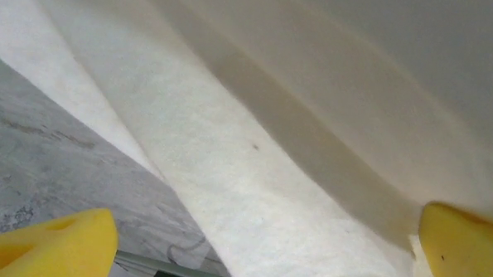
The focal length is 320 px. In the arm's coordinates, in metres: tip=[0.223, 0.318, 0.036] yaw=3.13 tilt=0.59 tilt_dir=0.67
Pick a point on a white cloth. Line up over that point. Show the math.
White cloth: pixel (311, 64)
Spot straight below the gripper: (295, 171)
Offset right in the image ≈ 0.001 m
Offset up in the image ≈ 0.043 m
Image right, in the arm's axes = (cos(yaw), sin(yaw)) = (cos(3.13), sin(3.13)) = (-1.000, 0.012)
Image up, in the arm's axes = (-sin(yaw), cos(yaw)) = (-0.012, -1.000)
Move = offset right * image right + offset up * image up = 0.001 * (-1.000, 0.012) + 0.043 * (-0.012, -1.000) = (-0.002, -0.043) m
Goal = tip + move = (0.223, 0.318) + (-0.002, -0.043) = (0.221, 0.275) m
Distance to move = sqrt((-0.002)^2 + (-0.043)^2) = 0.043 m
Lined up already (within 0.02 m)? 0.043 >= 0.02, so no
